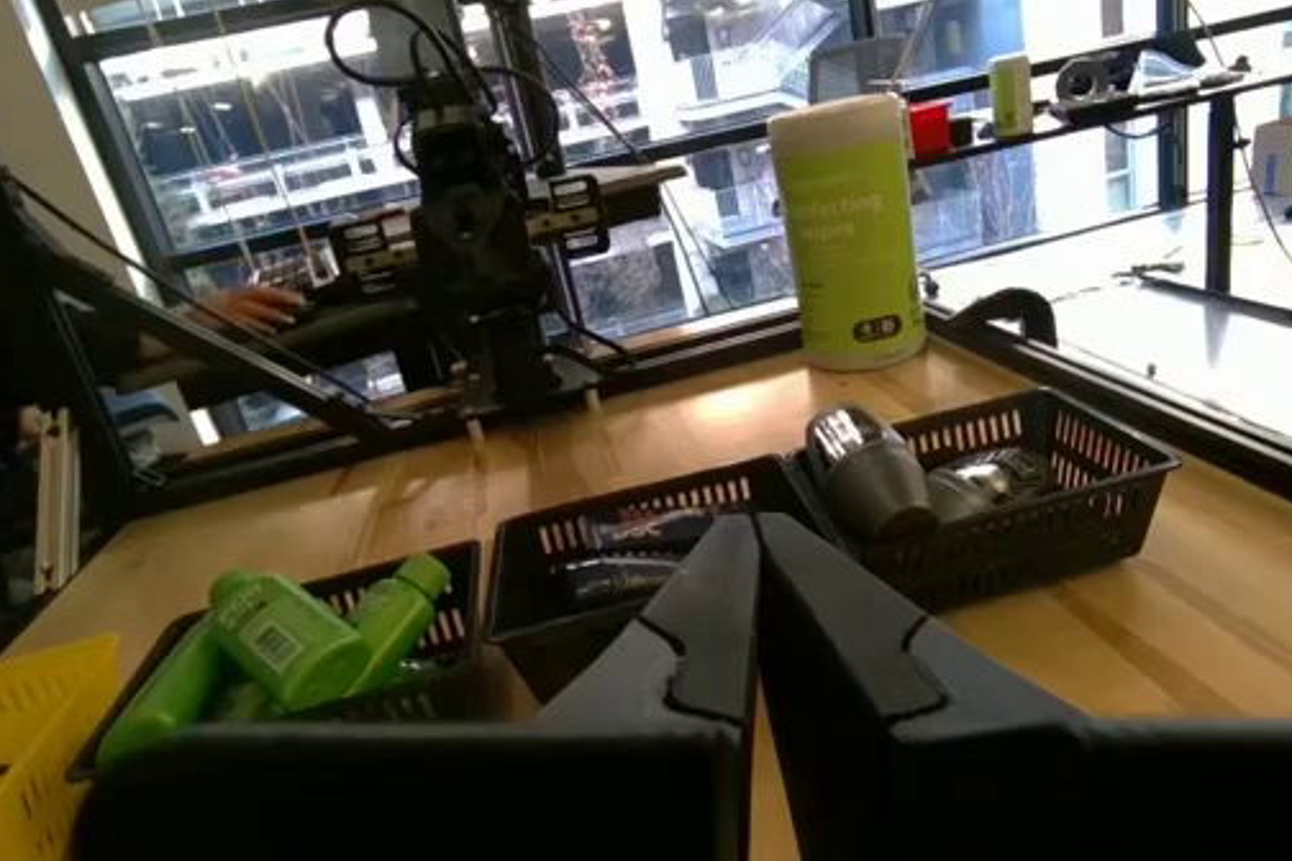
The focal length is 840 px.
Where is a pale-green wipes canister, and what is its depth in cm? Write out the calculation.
Location: (842, 139)
Edge pixels: (836, 100), (858, 368)
Size in the image = √((858 - 836)² + (368 - 100)²) = 269 px
True size ≈ 20.9 cm
Depth = focal length × true size / size in the image = 840 × 20.9 / 269 = 65.3 cm
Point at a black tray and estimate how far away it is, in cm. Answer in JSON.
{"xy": [444, 695], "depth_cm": 32.7}
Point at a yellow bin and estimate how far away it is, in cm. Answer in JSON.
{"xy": [11, 716], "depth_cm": 39.0}
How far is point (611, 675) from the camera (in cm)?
6.4
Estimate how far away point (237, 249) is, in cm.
335.6
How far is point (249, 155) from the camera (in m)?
3.287
